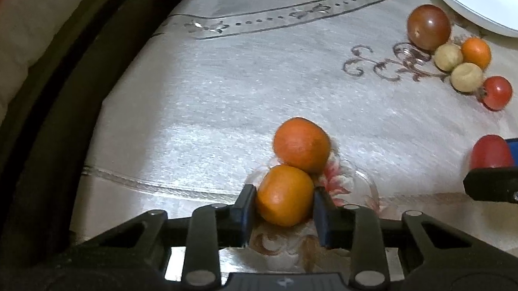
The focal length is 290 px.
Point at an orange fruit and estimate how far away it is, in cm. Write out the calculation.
Pixel: (285, 191)
Edges: (278, 225), (292, 166)
Apparent span = √((292 - 278)² + (225 - 166)²) = 61 px
Real span ≈ 3.1 cm
Distance from the camera = focal length × real span / apparent span = 290 × 3.1 / 61 = 14.7 cm
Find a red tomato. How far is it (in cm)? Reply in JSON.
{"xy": [491, 151], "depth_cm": 12.8}
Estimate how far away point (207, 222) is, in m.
0.092
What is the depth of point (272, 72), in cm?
22.8
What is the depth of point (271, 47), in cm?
24.5
